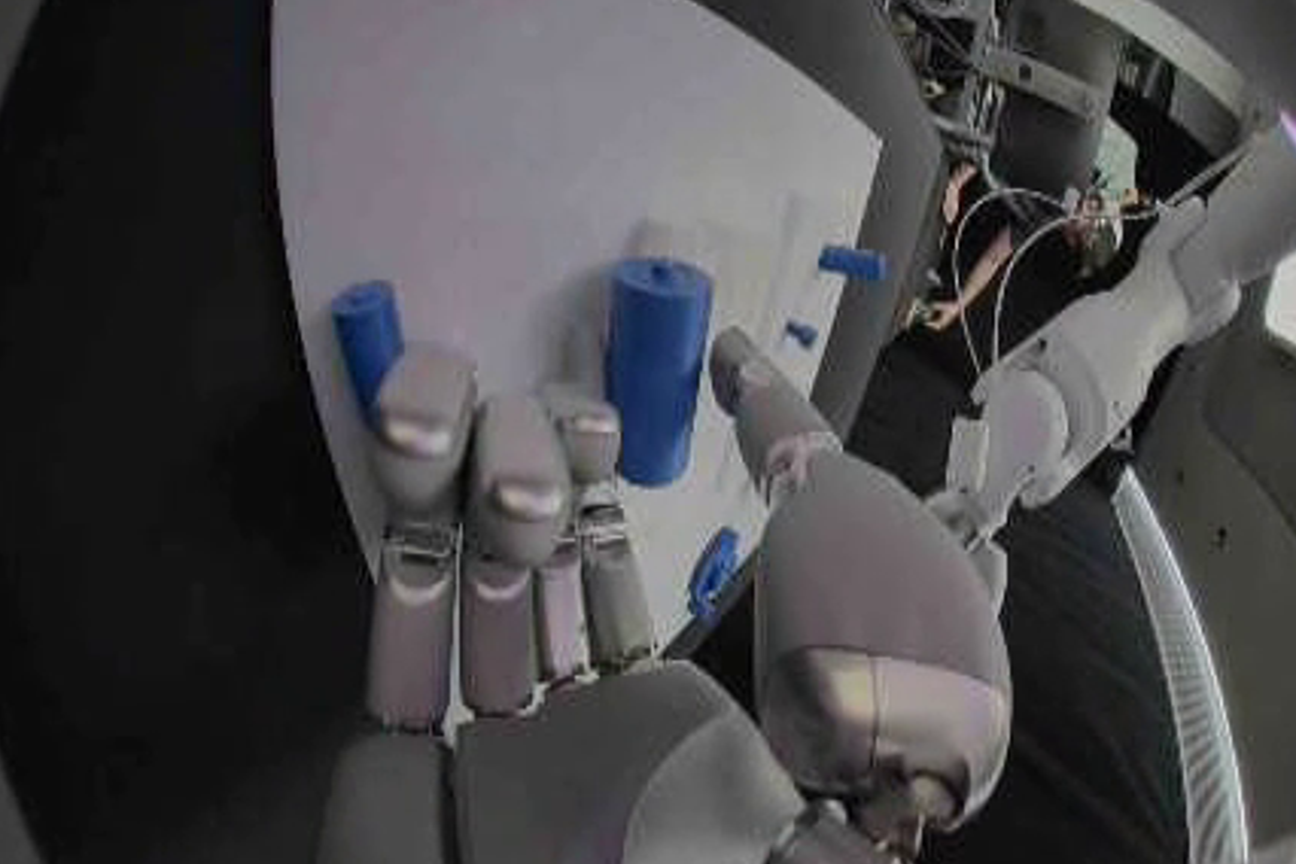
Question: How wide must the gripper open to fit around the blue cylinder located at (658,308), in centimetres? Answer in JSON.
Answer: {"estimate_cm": 3.2}

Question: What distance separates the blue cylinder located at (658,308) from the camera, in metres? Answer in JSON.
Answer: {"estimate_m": 0.127}

